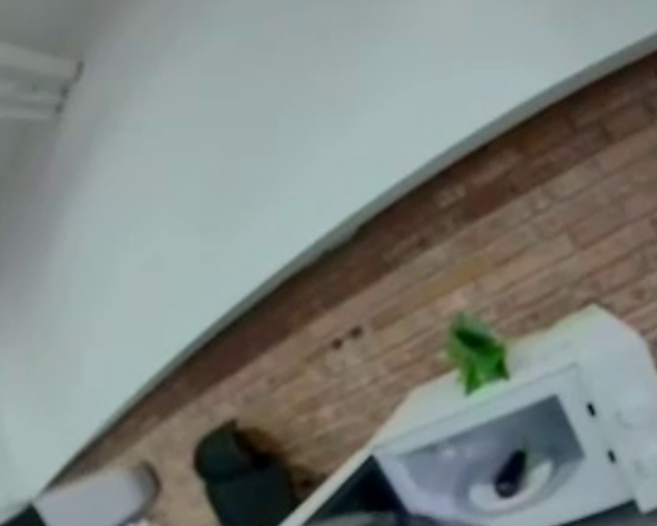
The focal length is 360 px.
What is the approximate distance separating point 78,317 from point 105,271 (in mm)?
345

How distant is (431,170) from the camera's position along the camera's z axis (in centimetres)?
73.9

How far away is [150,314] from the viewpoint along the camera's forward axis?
116.1cm

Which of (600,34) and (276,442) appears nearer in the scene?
(600,34)

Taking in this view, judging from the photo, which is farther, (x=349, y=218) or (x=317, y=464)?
(x=317, y=464)

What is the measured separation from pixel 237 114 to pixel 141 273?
1.964ft

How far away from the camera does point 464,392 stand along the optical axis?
486 mm

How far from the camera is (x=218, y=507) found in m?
1.06

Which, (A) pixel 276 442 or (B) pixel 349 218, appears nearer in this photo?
(B) pixel 349 218

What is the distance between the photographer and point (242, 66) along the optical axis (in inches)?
37.39

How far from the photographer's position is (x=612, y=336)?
0.34m

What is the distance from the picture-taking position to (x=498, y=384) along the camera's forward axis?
1.415 ft

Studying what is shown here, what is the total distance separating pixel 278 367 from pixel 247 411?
22.5 centimetres

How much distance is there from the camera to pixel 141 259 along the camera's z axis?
1.18 m

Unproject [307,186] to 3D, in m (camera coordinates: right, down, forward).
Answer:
(-0.047, -0.171, 0.839)

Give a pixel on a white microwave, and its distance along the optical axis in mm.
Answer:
(588, 421), 353 mm

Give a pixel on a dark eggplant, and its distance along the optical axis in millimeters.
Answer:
(508, 474), 472 millimeters

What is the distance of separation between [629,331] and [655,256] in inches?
16.17

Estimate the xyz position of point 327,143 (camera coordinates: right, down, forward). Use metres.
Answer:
(-0.006, -0.263, 0.813)
